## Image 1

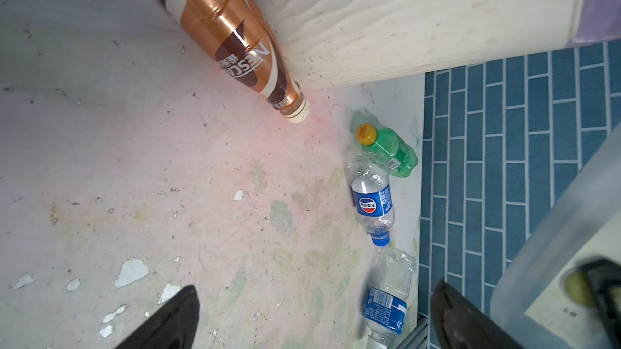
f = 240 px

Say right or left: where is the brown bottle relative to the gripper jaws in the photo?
Left.
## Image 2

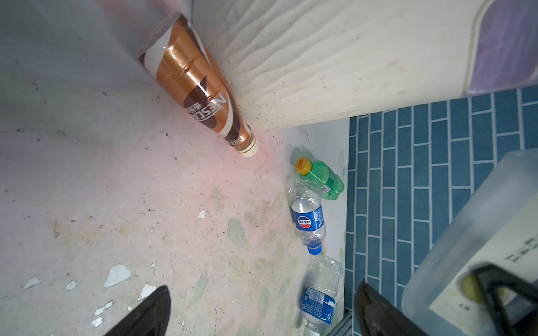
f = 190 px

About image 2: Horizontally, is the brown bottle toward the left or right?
Left.
